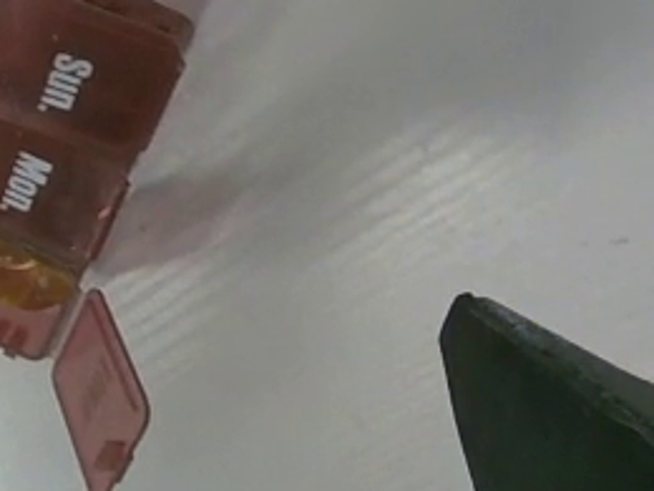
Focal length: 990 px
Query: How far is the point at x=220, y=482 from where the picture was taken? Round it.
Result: 26 cm.
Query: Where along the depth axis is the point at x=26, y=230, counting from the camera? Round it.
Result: 20 cm.
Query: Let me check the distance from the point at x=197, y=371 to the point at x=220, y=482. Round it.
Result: 3 cm.
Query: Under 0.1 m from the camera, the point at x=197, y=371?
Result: No.
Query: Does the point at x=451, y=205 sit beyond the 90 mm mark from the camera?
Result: Yes.
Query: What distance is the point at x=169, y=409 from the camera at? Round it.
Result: 25 cm.
